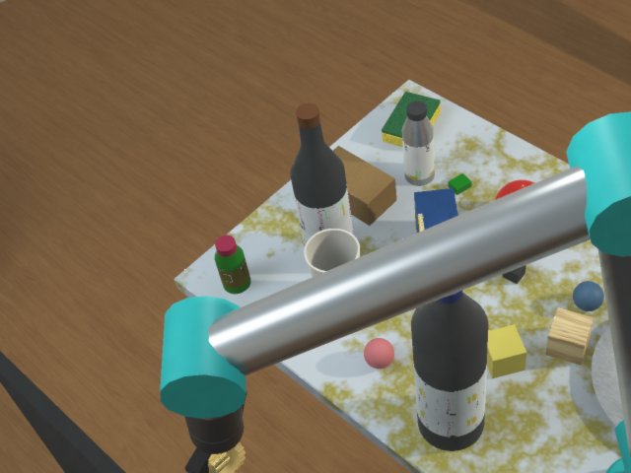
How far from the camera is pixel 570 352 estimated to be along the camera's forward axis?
51.94 inches

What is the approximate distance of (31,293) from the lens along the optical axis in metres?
2.68

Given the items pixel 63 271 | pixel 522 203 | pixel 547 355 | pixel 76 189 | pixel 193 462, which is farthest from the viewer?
pixel 76 189

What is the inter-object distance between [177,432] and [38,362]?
17.52 inches

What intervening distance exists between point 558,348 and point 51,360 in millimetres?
1581

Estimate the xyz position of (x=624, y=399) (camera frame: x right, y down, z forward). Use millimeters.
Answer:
(309, 163, 982)

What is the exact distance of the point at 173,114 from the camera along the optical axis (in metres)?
3.06

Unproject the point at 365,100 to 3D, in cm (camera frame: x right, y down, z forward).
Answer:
(15.2, -41.8, 300.0)

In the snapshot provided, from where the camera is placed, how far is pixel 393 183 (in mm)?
1518

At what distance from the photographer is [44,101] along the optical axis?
3.16 meters

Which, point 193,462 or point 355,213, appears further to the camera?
point 355,213

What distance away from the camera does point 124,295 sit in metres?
2.63

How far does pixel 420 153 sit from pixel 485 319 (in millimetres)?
454

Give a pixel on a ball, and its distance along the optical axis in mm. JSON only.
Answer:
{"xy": [379, 353], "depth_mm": 1335}

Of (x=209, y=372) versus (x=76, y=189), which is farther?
(x=76, y=189)

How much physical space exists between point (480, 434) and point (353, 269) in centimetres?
56.6

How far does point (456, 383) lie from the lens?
1143 millimetres

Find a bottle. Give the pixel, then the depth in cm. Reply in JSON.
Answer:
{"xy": [318, 179], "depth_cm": 132.8}

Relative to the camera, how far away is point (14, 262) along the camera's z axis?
2.75m
